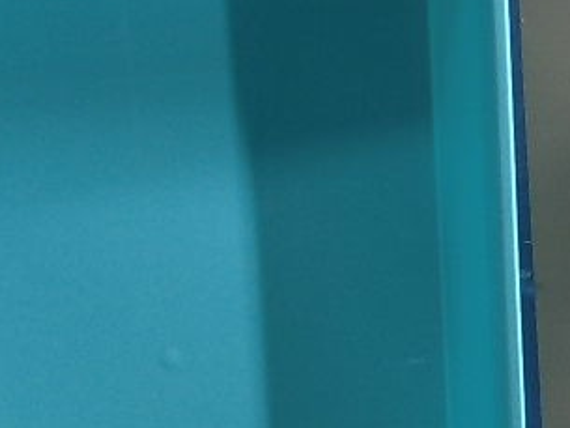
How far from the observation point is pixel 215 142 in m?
0.34

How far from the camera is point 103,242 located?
13.78 inches

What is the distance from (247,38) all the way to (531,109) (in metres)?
0.12

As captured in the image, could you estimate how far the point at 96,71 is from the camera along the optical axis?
1.129 feet

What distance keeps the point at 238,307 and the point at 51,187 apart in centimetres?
8.7

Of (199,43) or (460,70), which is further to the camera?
(199,43)

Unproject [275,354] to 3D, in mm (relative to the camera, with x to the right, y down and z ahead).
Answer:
(-4, 56, 351)

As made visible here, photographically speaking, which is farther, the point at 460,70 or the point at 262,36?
the point at 262,36

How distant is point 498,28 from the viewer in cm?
23.7

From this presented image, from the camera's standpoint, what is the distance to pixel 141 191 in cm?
34.7

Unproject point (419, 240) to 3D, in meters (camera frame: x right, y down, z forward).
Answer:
(0.054, 0.010, 0.343)

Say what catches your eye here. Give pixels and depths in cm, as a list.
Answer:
- teal bin (178, 303): 35.1 cm

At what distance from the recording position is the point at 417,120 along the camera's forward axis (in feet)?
1.11

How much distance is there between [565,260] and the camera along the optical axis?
1.122 feet

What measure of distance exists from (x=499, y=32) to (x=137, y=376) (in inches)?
7.99

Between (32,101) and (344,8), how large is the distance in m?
0.13

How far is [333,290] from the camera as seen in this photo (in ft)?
1.14
